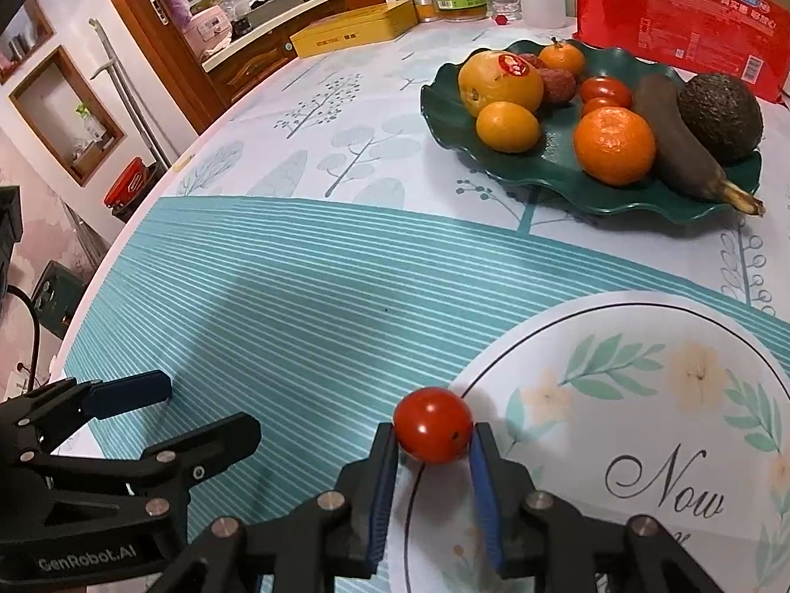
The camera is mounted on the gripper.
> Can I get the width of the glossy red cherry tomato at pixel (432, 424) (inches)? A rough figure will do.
1
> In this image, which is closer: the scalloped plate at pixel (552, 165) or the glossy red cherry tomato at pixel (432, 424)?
glossy red cherry tomato
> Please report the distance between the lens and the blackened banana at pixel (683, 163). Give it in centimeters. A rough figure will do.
13
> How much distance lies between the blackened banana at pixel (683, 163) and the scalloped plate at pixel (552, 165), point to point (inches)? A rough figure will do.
3
